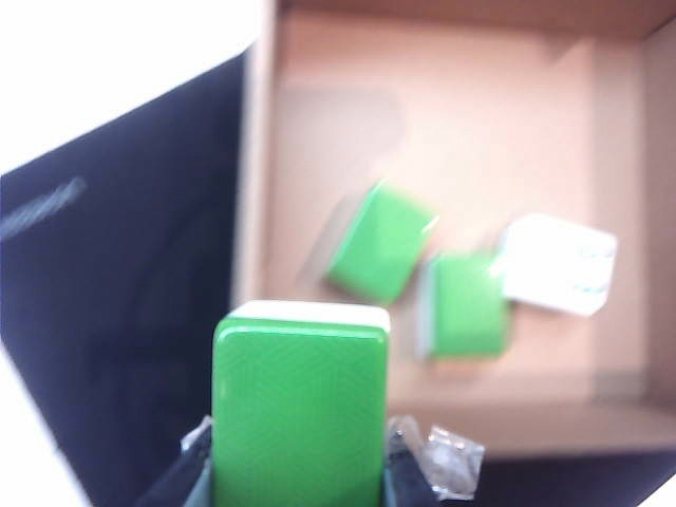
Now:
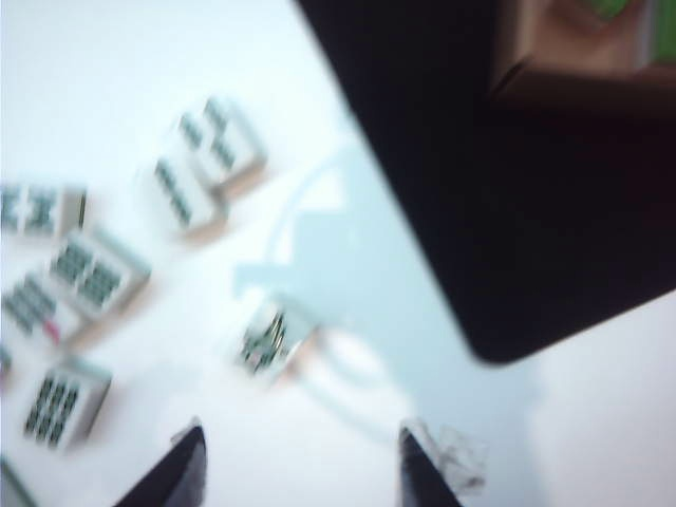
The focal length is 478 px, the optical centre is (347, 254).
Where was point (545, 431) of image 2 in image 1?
out of view
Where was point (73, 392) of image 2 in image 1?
out of view
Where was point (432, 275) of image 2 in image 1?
out of view
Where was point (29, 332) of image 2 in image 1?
out of view
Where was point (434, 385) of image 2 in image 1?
out of view
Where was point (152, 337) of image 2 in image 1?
out of view
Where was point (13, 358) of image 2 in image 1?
out of view
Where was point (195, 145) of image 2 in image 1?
out of view
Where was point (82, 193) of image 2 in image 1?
out of view
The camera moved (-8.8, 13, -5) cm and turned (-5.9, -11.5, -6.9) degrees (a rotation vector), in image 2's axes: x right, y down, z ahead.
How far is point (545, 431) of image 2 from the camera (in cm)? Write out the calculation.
Match in image 1: out of view, so can't triangulate
Estimated depth ≈ 27.7 cm
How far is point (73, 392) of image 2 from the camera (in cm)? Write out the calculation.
Match in image 1: out of view, so can't triangulate
Estimated depth ≈ 26.7 cm
